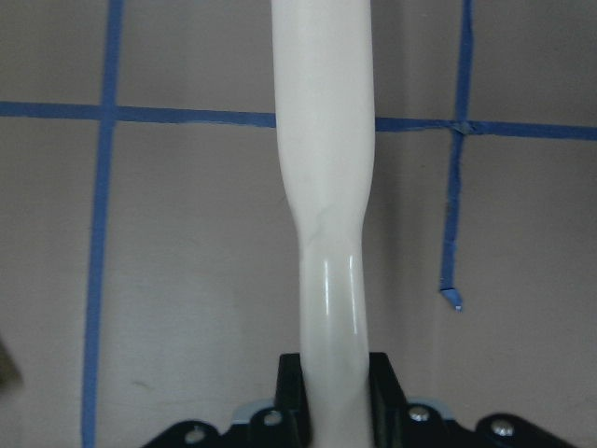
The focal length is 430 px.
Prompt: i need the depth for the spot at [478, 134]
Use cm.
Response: 30.6

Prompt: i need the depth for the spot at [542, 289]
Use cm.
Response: 31.7

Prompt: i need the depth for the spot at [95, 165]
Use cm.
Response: 28.9

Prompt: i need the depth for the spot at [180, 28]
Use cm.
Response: 28.7

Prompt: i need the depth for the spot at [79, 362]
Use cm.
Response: 29.7

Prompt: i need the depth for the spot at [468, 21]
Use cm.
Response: 30.0

